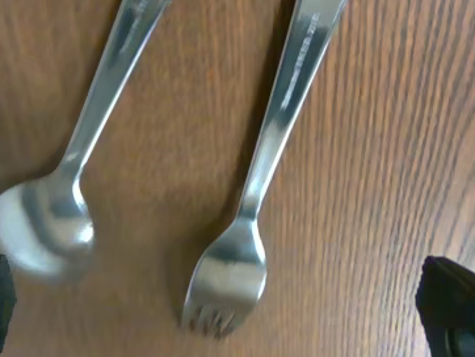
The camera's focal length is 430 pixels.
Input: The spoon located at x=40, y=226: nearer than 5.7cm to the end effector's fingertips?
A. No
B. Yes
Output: A
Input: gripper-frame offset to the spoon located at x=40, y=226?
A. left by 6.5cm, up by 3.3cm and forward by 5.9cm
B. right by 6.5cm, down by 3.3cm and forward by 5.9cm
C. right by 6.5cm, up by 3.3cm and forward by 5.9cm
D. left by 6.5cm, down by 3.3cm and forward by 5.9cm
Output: D
